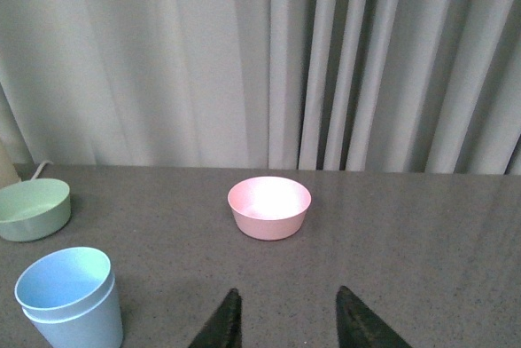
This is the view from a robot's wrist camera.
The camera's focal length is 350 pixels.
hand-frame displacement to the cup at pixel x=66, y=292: 0.196 m left, then 0.165 m down, then 0.182 m forward
